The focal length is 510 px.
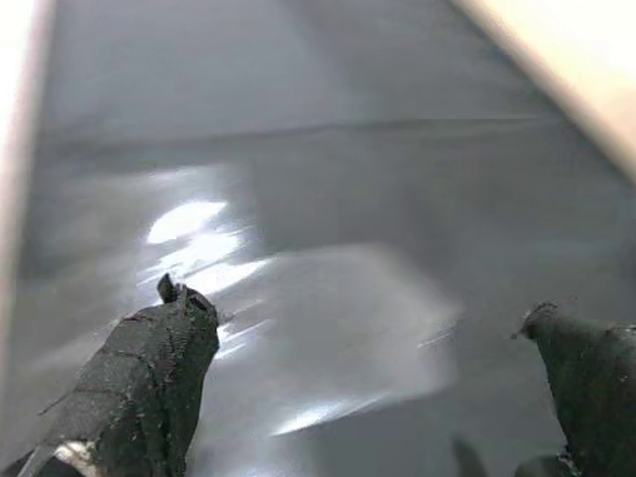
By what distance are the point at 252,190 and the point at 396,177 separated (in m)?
0.07

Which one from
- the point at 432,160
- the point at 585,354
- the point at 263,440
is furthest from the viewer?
the point at 432,160

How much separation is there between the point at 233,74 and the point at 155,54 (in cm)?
4.3

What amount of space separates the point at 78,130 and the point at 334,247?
0.413 ft

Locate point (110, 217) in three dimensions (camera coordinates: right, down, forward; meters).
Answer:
(-0.077, -0.008, 0.197)

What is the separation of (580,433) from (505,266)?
0.12m

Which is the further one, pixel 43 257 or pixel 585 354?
pixel 43 257

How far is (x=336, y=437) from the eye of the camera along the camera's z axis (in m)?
0.14

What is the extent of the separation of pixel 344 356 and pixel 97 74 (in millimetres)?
192

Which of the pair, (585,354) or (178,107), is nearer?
(585,354)

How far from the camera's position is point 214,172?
0.721 ft

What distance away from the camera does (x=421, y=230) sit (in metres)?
0.21

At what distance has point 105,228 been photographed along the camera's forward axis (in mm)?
193

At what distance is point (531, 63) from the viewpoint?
1.033 ft

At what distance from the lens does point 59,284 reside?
17.3 cm

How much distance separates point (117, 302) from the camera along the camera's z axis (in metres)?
0.17

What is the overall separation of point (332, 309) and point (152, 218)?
0.08 metres

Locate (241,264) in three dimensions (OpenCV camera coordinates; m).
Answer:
(-0.027, 0.010, 0.185)

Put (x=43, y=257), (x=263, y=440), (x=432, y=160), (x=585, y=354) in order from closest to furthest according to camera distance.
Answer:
1. (x=585, y=354)
2. (x=263, y=440)
3. (x=43, y=257)
4. (x=432, y=160)

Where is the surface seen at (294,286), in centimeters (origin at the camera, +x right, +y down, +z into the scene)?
(-0.8, 1.7, 18.1)

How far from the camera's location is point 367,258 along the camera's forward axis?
193 millimetres

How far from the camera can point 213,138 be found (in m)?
0.23

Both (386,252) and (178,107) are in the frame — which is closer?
(386,252)
